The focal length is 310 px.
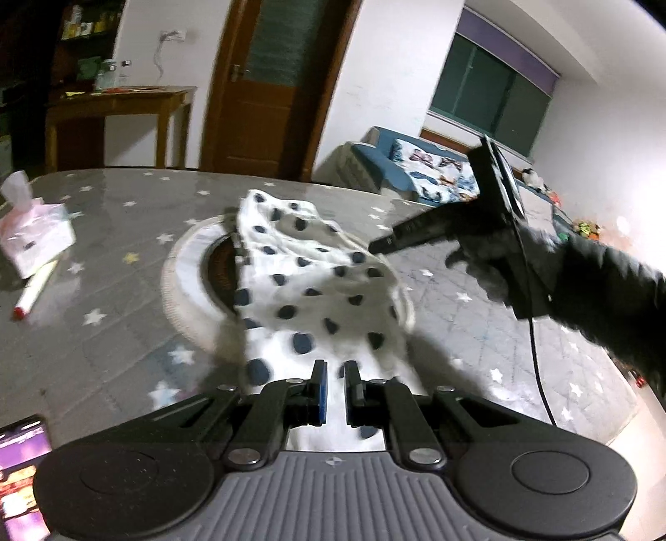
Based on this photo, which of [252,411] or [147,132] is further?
[147,132]

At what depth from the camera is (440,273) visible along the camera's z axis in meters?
0.480

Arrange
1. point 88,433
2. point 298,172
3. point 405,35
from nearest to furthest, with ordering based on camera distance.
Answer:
point 88,433 → point 405,35 → point 298,172

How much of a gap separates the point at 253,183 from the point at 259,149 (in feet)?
6.111

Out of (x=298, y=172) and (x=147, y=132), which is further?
(x=298, y=172)

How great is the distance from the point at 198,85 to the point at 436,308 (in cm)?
212.4

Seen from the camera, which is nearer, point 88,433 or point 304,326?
point 88,433

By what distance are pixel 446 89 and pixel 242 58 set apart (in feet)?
6.649

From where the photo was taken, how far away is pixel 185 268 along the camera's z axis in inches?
12.89

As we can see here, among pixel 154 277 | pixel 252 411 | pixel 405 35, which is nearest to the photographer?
pixel 252 411

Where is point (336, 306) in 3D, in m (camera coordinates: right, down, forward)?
(0.001, 0.015, 0.320)

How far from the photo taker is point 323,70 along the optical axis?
1874mm

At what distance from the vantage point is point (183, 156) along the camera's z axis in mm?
1877

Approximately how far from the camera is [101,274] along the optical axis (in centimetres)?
27.2

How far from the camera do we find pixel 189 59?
4.726 feet

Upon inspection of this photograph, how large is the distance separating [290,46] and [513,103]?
260.8 cm

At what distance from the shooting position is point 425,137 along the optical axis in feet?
7.755

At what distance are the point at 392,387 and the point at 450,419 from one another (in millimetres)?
26

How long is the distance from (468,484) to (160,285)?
0.326 m

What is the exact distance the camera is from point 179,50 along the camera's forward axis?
4.505 ft

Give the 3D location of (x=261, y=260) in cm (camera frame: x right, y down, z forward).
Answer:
(-8.6, -3.6, 35.6)

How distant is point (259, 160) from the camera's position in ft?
7.255

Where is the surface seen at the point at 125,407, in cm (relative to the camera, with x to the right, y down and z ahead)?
(-15.5, 8.6, 17.9)
